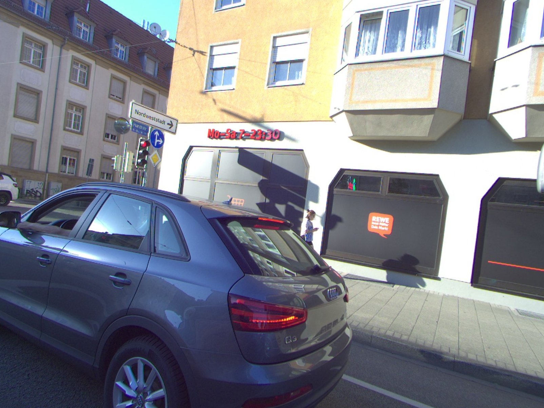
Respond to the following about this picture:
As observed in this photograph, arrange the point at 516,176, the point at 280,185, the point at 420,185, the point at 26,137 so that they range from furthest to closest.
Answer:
the point at 26,137 → the point at 280,185 → the point at 420,185 → the point at 516,176

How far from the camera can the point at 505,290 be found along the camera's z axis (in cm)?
763

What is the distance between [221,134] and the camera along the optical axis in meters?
11.4

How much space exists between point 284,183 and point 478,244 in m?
5.22

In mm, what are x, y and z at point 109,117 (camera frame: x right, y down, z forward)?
(-13799, -7123, 28117)

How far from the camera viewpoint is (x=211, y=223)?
2127mm

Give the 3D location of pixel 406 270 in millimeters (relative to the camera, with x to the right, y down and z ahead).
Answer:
(3372, 1628, 8605)

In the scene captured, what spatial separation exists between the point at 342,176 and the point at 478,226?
3440mm

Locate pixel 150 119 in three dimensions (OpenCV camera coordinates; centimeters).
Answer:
(-376, -250, 1024)

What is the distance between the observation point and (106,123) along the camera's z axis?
28115mm

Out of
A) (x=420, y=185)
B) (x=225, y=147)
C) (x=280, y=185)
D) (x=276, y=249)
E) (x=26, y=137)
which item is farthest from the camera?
(x=26, y=137)

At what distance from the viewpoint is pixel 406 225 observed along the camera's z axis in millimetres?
8724

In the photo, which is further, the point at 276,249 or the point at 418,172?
the point at 418,172

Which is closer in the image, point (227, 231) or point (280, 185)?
point (227, 231)

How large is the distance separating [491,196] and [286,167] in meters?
5.24

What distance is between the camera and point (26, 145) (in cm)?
2301

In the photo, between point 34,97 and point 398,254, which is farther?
point 34,97

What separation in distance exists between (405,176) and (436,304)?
127 inches

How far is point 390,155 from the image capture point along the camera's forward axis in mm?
8937

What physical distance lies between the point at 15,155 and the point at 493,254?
27433 millimetres

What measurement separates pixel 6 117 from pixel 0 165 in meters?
3.07

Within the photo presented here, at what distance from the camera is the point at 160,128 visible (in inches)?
417

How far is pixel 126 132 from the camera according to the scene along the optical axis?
9.61 m
